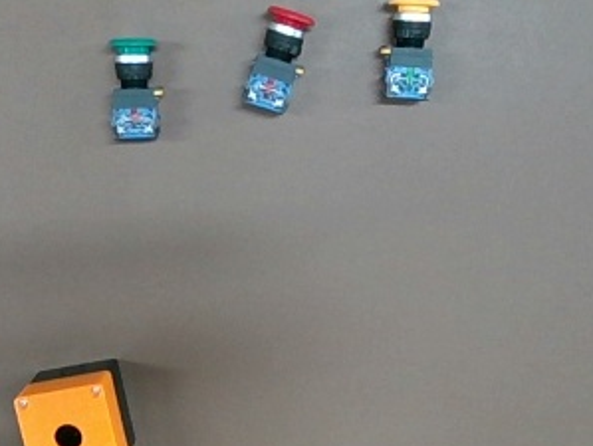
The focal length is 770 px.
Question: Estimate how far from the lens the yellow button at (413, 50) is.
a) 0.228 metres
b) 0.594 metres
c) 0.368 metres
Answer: b)

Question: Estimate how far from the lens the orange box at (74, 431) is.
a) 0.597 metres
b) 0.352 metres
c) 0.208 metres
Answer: a)

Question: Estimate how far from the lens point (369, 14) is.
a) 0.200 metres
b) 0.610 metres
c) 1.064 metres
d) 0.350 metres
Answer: b)

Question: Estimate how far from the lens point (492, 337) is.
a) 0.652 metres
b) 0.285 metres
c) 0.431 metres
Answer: a)

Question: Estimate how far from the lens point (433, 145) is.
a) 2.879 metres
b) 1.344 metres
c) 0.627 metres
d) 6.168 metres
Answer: c)

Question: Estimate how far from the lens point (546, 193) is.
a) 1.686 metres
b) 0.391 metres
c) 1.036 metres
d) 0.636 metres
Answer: d)

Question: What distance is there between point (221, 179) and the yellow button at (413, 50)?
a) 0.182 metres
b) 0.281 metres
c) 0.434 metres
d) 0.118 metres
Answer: a)

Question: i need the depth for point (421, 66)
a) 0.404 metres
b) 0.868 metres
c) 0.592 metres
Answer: c)

